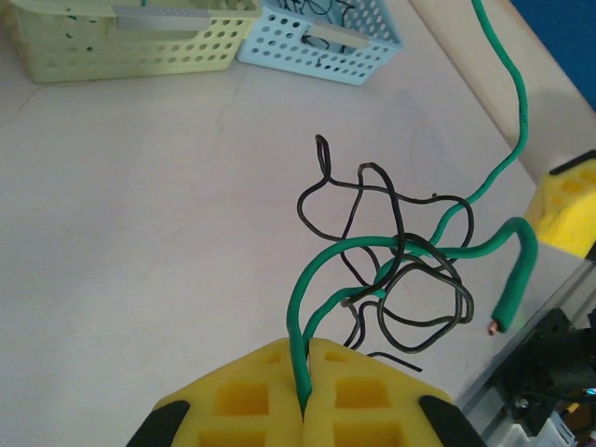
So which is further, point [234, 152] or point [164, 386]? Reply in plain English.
Point [234, 152] is farther.
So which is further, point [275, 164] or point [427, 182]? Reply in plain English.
Point [427, 182] is farther.
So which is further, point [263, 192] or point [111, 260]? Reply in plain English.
Point [263, 192] is farther.
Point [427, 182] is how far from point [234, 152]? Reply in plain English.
I'd say 277 mm.
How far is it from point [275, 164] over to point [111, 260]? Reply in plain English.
Estimated: 186 mm.
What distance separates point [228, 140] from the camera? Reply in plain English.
That's 372 mm.
